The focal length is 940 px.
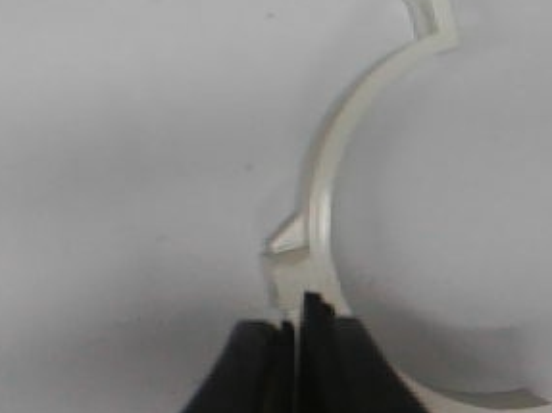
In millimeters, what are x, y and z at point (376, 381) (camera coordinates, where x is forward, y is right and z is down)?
(103, 11, 19)

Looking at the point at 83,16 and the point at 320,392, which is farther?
the point at 83,16

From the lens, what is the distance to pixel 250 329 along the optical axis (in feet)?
0.412

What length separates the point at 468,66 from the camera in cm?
29.6

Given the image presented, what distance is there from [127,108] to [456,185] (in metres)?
0.105

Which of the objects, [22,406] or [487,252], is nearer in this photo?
[22,406]

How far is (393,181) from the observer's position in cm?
29.2

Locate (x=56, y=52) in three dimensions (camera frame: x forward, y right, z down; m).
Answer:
(0.275, -0.064, -0.045)

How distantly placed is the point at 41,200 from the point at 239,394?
0.612 feet

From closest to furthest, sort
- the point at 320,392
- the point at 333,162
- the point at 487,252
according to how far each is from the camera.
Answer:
the point at 320,392 < the point at 333,162 < the point at 487,252

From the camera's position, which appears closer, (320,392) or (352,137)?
(320,392)

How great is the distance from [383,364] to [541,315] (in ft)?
0.673

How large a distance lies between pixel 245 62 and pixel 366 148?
4.6 centimetres

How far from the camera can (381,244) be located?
0.292 m

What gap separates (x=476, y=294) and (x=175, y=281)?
0.308 feet

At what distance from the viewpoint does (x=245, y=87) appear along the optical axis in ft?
0.933

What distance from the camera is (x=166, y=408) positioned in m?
0.282

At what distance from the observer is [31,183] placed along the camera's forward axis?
275mm

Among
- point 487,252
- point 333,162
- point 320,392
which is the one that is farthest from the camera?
point 487,252

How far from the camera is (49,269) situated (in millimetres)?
276

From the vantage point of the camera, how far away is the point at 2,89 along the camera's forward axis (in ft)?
0.895

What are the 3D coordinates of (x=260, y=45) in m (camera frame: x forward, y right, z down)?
(0.285, -0.005, -0.049)
